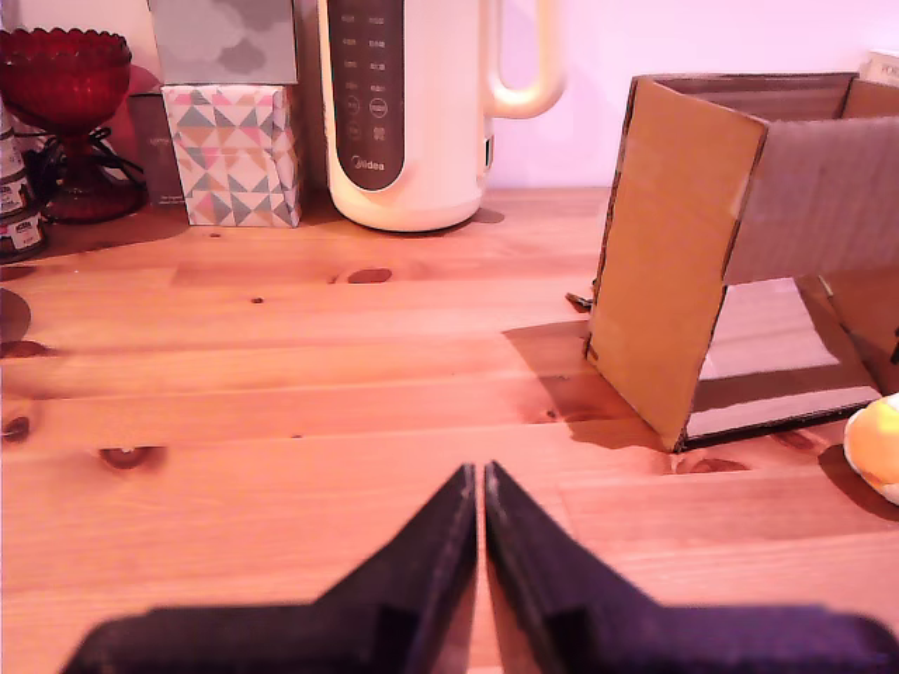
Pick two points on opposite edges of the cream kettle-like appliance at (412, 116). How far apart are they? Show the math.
True size: about 19.1 cm
Opposite edges: (325, 116), (537, 116)
Apparent size = 537 - 325 = 212 px
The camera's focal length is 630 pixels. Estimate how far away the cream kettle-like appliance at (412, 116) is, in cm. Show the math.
Distance = focal length * true size / apparent size = 630 * 19.1 / 212 = 56.8 cm
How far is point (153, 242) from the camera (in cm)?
56.1
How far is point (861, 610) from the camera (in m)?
0.260
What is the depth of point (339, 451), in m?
0.339
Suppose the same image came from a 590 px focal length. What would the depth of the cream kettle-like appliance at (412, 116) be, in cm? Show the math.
Distance = focal length * true size / apparent size = 590 * 19.1 / 212 = 53.2 cm
